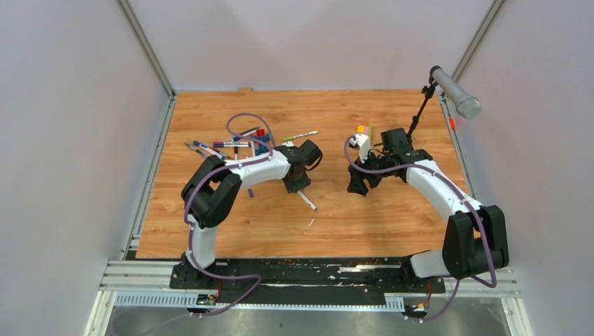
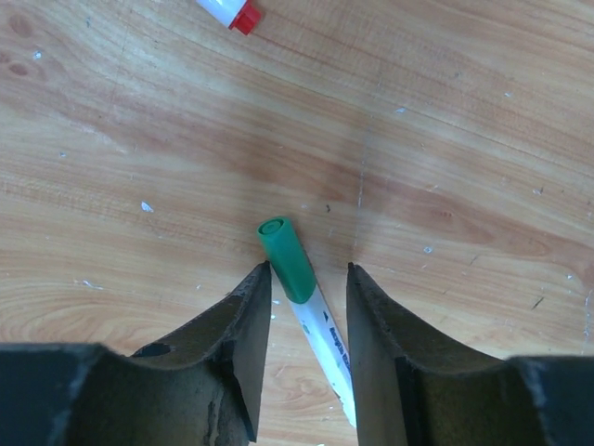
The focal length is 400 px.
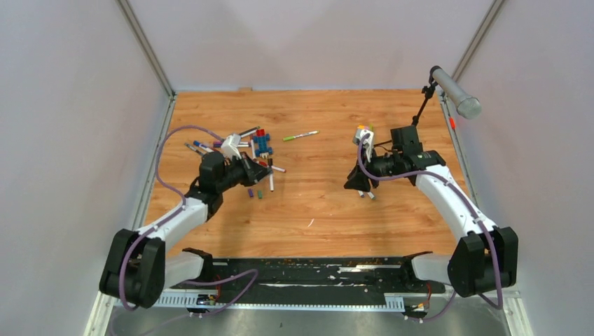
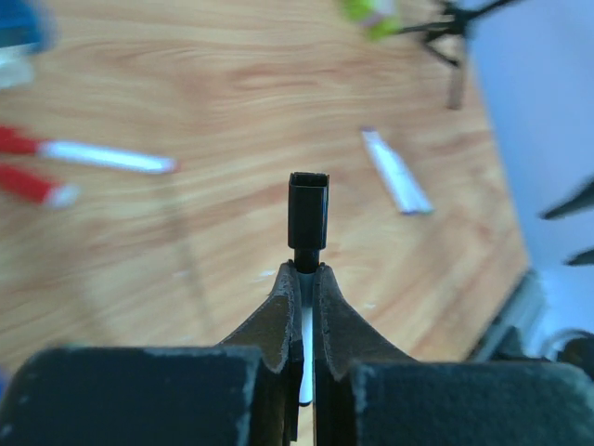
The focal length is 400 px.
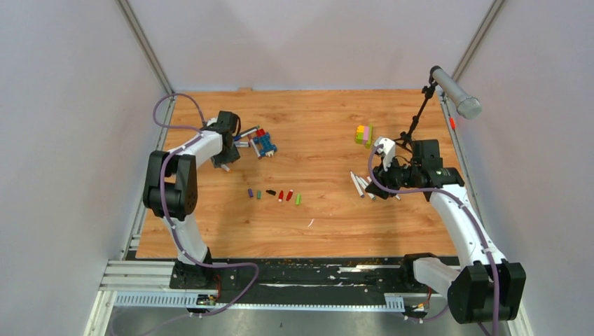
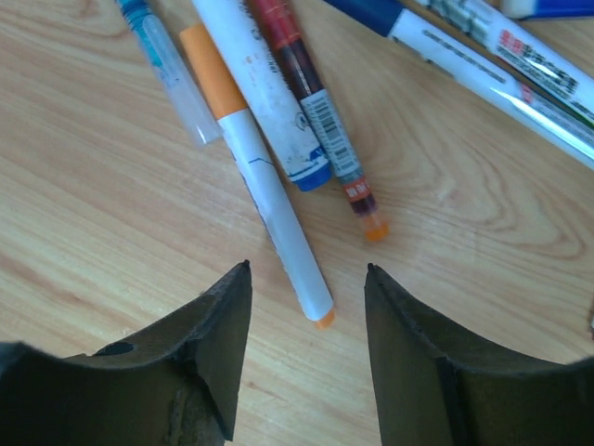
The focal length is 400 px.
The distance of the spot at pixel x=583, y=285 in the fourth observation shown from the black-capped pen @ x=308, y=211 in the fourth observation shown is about 80.7 cm.
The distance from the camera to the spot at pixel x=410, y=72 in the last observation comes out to 13.7 cm.
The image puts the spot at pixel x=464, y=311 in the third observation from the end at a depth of 51.8 cm.
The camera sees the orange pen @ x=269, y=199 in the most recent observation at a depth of 15.1 cm.
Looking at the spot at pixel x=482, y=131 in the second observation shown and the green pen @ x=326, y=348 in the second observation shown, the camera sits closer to the spot at pixel x=482, y=131 in the second observation shown.
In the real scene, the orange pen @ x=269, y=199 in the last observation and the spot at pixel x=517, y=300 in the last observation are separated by 11.0 cm, point to point.
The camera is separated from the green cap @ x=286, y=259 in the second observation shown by 14.2 cm.
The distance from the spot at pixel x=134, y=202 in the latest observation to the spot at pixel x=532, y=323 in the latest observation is 17.5 cm.
